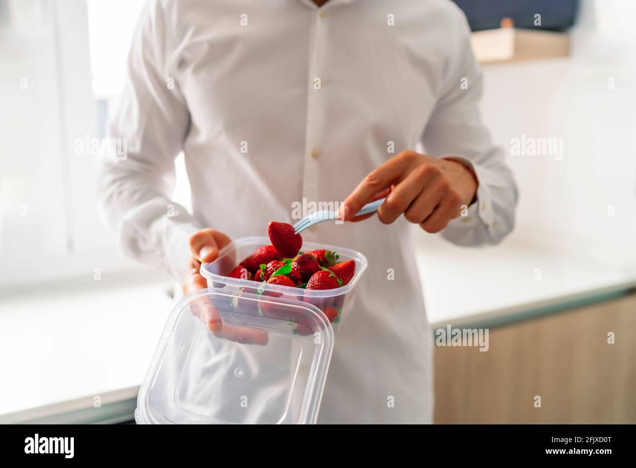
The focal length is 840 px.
Which of the shirt cuff at pixel [479, 203] and the blue plastic fork is the camera farther from?
shirt cuff
How far should the jaws open to grab the shirt cuff at pixel [479, 203]? [cm]
6.5
Not the length, the width: how wide is the clear plastic container at pixel [245, 348]? [cm]
14.5
Estimate the distance between the camera and the clear plastic container at pixel [245, 348]. [cm]
68.5
Distance from the shirt cuff at pixel [479, 203] to the clear plastic container at pixel [245, 348]? [cm]
34.2
